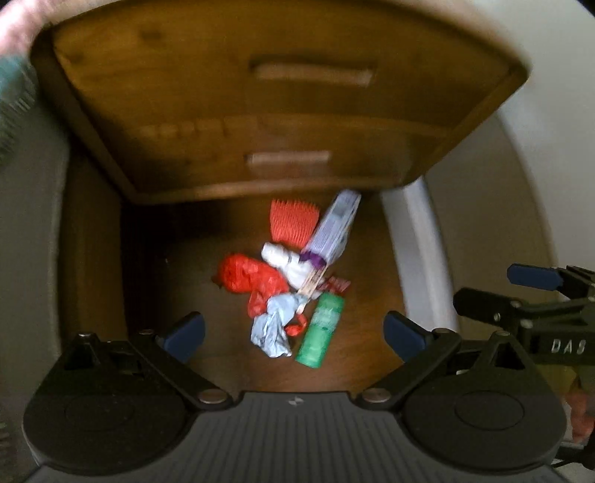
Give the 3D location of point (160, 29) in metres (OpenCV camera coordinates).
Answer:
(-0.114, -0.195, 0.165)

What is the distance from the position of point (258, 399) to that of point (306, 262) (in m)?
0.475

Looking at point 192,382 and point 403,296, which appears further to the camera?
point 403,296

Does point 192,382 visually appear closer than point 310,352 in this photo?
Yes

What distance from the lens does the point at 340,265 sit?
579 millimetres

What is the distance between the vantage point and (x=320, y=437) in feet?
0.154

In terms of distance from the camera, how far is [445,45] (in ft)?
0.661

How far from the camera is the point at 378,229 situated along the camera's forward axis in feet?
2.009

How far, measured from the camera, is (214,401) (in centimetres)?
5.7

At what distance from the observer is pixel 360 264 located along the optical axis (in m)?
0.587

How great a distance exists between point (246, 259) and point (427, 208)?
376 mm

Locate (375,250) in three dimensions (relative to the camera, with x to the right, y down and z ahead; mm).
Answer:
(191, -1, 600)

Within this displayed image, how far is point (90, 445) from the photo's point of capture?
3.5cm

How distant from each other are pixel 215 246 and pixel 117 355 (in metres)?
0.468

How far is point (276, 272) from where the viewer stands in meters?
0.525

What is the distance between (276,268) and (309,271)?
6.4cm

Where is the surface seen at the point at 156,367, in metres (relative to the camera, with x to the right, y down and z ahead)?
(-0.039, 0.034, 0.070)

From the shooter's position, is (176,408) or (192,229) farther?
(192,229)

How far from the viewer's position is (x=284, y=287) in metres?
0.527

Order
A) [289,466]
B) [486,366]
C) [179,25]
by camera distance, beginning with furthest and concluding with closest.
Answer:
[179,25], [486,366], [289,466]

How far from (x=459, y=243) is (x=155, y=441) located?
0.531m

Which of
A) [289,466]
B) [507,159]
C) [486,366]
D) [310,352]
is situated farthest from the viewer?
[310,352]

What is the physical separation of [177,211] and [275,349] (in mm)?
335
